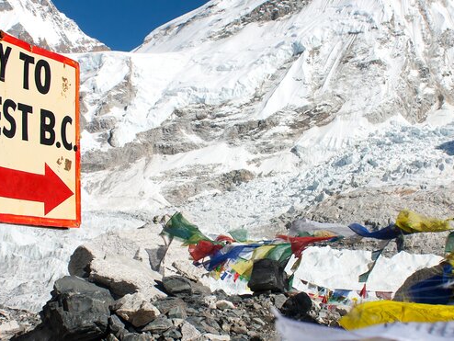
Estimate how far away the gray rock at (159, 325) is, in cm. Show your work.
Endpoints: (143, 331), (170, 318)
Physical size: about 24.3 cm
Size in pixels = sqrt((170 - 143)^2 + (331 - 318)^2) = 30 px
Focal length: about 640 px
Distance from the camera = focal length * physical size / size in pixels = 640 * 24.3 / 30 = 518.4 cm
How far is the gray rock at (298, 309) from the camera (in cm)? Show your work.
Endpoints: (279, 309), (316, 309)
Physical size: about 34.5 cm
Size in pixels = 316 - 279 = 37 px
Distance from the camera = focal length * physical size / size in pixels = 640 * 34.5 / 37 = 596.8 cm
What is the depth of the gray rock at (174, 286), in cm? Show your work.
Endpoints: (160, 284), (192, 284)
Physical size: about 34.5 cm
Size in pixels = 192 - 160 = 32 px
Distance from the camera = focal length * physical size / size in pixels = 640 * 34.5 / 32 = 690.0 cm
